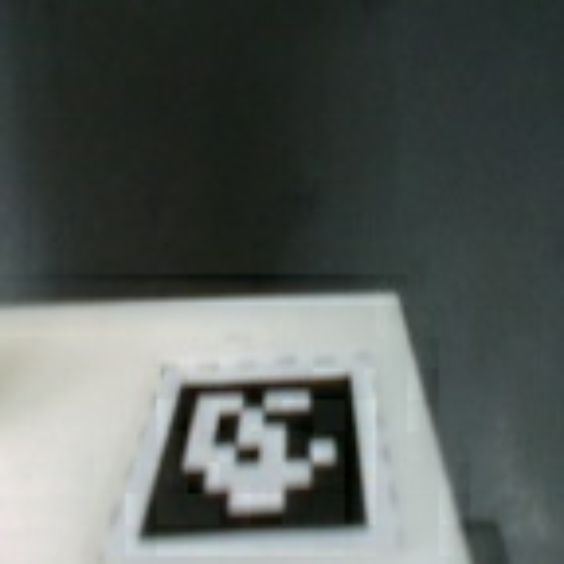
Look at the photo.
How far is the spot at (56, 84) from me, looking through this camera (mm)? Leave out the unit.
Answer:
135
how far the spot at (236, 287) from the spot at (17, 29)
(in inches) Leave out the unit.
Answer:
2.2
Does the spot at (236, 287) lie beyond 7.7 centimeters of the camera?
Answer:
Yes
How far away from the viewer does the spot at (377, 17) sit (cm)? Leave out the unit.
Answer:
13.0
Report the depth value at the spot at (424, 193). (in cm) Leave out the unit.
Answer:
13.7
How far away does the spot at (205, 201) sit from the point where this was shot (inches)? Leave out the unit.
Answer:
5.4
